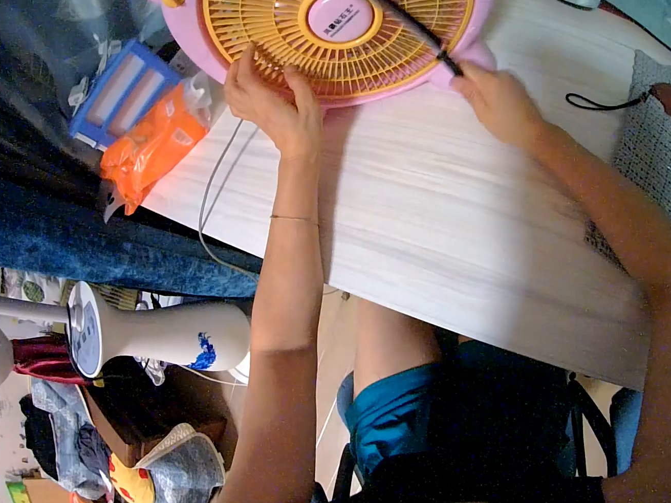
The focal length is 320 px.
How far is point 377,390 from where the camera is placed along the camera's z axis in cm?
53.1

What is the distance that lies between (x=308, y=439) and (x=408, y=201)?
0.268 m

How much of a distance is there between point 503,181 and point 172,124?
0.507 meters

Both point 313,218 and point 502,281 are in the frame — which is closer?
point 502,281

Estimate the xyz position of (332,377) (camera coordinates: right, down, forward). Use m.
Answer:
(-0.019, 0.482, 1.140)

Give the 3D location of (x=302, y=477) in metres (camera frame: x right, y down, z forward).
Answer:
(-0.033, 0.195, 0.220)

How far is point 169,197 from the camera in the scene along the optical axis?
21.37 inches

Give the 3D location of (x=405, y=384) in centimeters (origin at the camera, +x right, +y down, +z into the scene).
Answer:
(11.9, 23.1, 50.2)

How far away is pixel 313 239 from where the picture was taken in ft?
1.078

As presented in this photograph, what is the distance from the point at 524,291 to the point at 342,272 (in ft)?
0.640

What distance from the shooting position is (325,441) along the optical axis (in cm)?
110.1

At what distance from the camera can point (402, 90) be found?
351 mm

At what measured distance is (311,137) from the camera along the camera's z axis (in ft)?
1.024

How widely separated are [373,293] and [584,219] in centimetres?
24.5

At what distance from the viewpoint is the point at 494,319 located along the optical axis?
0.277m

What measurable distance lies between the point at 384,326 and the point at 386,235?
0.895 feet

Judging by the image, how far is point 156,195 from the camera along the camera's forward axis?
539 millimetres

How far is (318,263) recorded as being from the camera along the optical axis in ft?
1.082

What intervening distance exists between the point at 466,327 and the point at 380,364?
0.293 m
